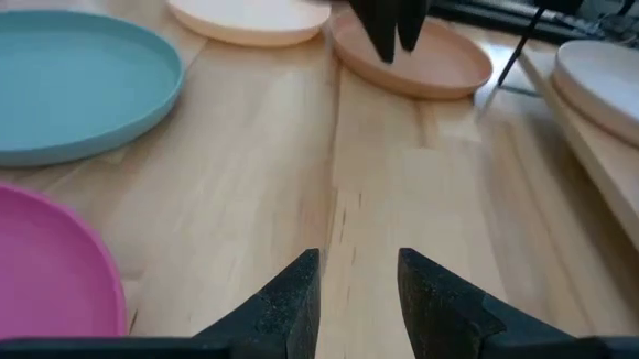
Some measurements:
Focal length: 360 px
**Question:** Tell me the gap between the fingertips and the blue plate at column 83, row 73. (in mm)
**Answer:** It measures 286 mm.

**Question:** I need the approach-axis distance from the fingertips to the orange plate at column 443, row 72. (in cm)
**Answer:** Still 33.4 cm.

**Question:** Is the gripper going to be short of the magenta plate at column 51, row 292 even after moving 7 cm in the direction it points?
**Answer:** No.

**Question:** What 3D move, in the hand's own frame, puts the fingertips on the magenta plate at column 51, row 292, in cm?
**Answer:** Go 13.5 cm to the left, 3.8 cm down and 3.8 cm forward.

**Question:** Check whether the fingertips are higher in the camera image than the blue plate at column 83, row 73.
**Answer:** No.

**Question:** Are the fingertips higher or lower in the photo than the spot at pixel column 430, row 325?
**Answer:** In the photo, the fingertips appear higher than the spot at pixel column 430, row 325.

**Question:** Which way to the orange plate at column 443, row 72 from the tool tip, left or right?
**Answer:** Right, that's it.

